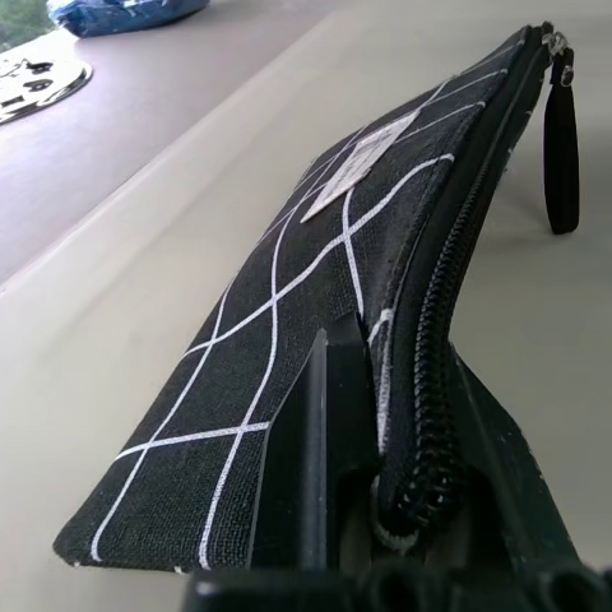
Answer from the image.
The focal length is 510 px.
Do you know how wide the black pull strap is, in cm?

1.1

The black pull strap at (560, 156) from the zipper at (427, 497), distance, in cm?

15.9

